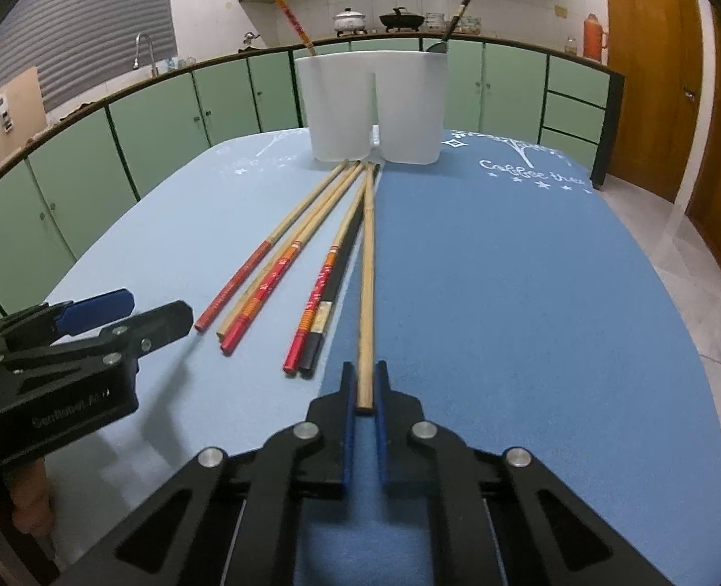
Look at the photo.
Based on this photo, what's the distance between the plain wooden chopstick at (366, 281) and the white two-part holder at (370, 110)?

212 millimeters

In this picture, how far from the camera is the white two-part holder at (370, 110)?

274 millimeters

If I'm looking through this camera, how far away is the plain wooden chopstick at (366, 281)?

167 millimeters

What's the distance to the surface at (314, 472) from the camera position?

66 millimeters

distance from camera to the table at (512, 281)?

165 millimeters

in the picture how much farther away the surface at (171, 81) is than the surface at (498, 160)

692 millimeters

Which is closer to where the photo was taken from, the surface at (527, 94) or the surface at (345, 439)?

The surface at (345, 439)

